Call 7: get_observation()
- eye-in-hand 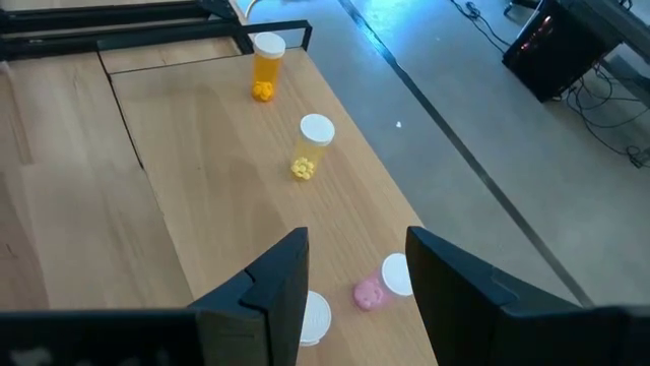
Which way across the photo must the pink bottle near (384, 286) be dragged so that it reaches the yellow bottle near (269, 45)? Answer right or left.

left

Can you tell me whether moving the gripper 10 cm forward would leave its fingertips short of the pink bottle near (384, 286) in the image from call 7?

nope

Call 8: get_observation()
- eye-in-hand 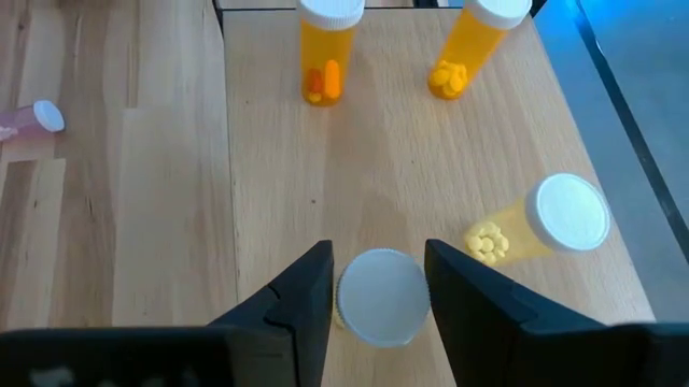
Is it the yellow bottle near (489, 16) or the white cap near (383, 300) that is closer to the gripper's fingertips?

white cap

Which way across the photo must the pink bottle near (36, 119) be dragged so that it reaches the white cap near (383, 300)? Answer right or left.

right

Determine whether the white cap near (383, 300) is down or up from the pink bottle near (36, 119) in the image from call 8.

down

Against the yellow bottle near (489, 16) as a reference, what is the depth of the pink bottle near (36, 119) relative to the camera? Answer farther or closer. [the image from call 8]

farther

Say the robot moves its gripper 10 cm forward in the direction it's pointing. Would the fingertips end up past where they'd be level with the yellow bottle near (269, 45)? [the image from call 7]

nope

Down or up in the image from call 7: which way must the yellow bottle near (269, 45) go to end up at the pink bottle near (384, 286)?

down

